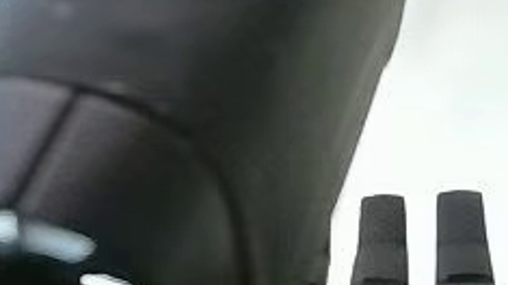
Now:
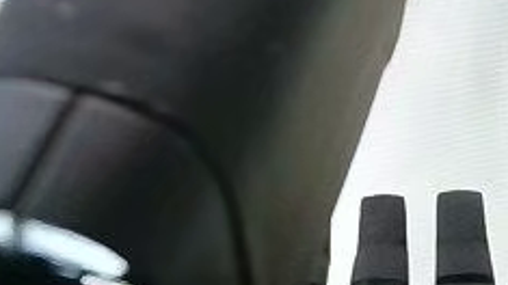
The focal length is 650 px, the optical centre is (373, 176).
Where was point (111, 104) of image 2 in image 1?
on the gripper
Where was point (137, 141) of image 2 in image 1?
on the gripper
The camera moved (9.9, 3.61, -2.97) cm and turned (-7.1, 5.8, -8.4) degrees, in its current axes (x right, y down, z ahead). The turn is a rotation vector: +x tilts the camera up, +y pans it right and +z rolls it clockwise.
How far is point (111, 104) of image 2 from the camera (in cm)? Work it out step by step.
Match in image 1: it moves with the camera, so can't triangulate
Depth by eye ≈ 5.2 cm
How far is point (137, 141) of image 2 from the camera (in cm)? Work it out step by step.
Match in image 1: it moves with the camera, so can't triangulate
Depth by eye ≈ 5.1 cm
